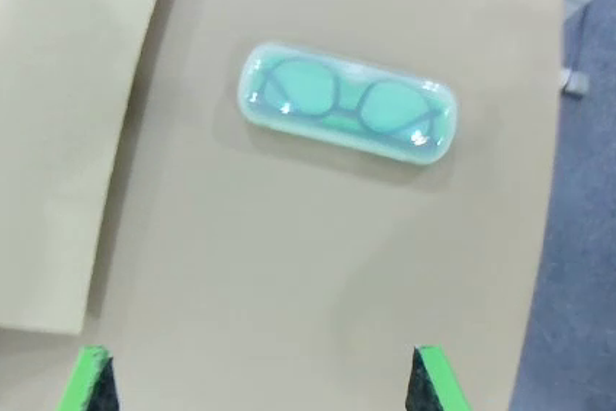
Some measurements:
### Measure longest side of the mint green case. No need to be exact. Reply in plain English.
Around 16 centimetres long.

